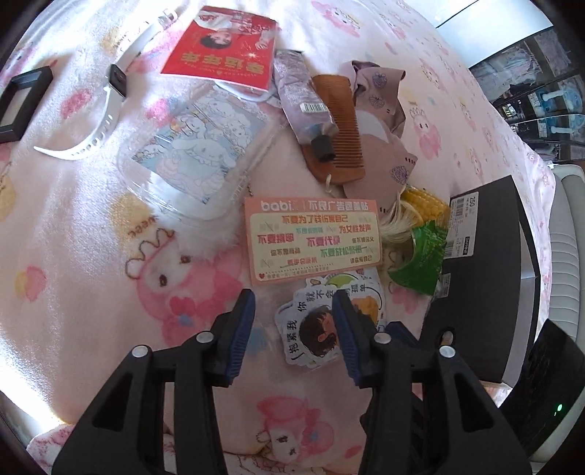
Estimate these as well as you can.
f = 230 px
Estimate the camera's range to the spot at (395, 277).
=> 16.1 cm
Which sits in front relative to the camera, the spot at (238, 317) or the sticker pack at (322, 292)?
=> the spot at (238, 317)
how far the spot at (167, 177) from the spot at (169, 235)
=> 3.5 cm
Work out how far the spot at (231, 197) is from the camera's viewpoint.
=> 11.7 cm
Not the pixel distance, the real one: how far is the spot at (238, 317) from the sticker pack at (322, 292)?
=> 7.2 cm
